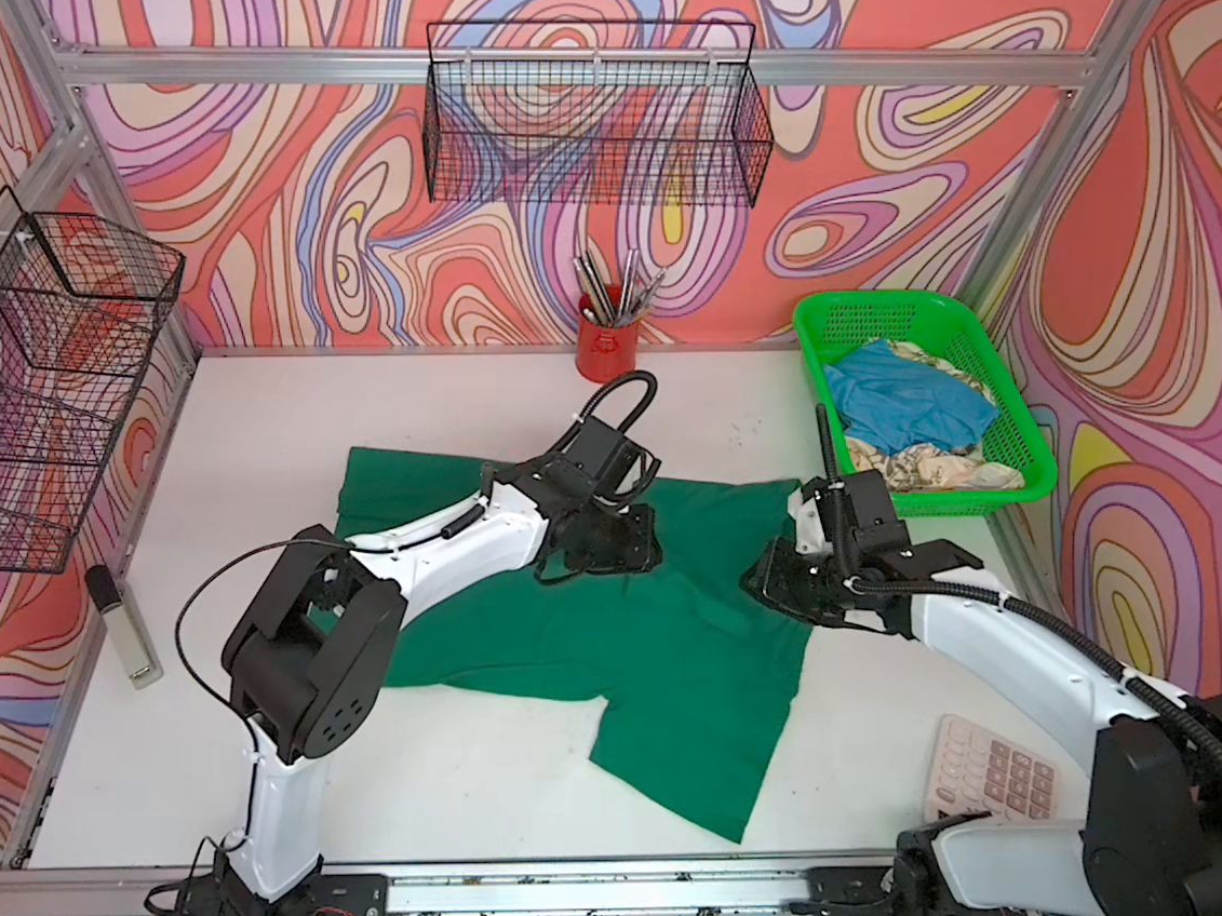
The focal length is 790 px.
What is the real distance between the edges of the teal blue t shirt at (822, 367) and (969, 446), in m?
0.222
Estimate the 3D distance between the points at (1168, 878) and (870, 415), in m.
0.730
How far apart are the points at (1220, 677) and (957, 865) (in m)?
0.378
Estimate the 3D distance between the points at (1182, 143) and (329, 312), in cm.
108.1
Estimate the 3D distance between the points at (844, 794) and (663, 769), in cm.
18.7
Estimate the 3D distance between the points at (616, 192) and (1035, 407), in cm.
63.1
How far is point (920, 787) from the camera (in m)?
0.827
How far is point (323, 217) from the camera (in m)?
1.108
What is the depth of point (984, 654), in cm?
55.9
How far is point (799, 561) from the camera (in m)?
0.802
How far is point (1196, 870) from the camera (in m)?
0.419
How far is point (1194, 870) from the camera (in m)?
0.419
